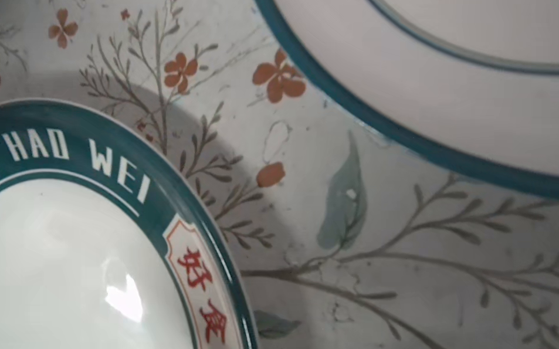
Could you estimate how far the point at (142, 7) is from the camera? Give it in millimeters. A rough figure will do. Just the number.
139
If you stretched a string from the point at (402, 40) straight to the point at (36, 305), how long would it be? Give it in millimeters. A rough figure will do. Just the number.
153
Distance of the point at (24, 169) relative to the point at (142, 7)? Give it in millimeters. A rough figure will do. Just the number.
74
is the point at (24, 169) behind the point at (477, 229) depth-wise
Yes or no?
Yes
Depth of the point at (446, 58) from the viewer? Give it in millimeters. A rough figure will do. Just the number.
112
I'd like the distance from the camera to the point at (36, 305). Give it in millimeters. A rough figure will do. Just the number.
139
What distance is the point at (428, 207) from the camera at? Give it in millimeters. A rough figure will do. Just the number.
118
Compute the depth of the point at (402, 40) in camera coordinates. Give it in millimeters. A rough figure will do. Just the number.
114
